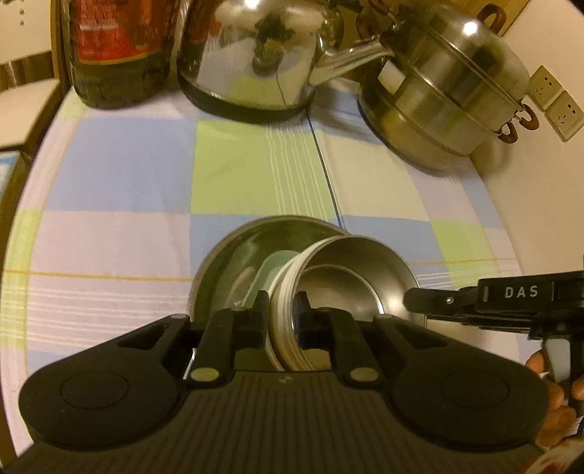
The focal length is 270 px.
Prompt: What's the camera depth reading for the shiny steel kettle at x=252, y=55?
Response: Approximately 28.5 cm

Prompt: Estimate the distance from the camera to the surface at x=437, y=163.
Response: Approximately 41.8 cm

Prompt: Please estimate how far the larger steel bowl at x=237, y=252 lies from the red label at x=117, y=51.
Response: Approximately 28.0 cm

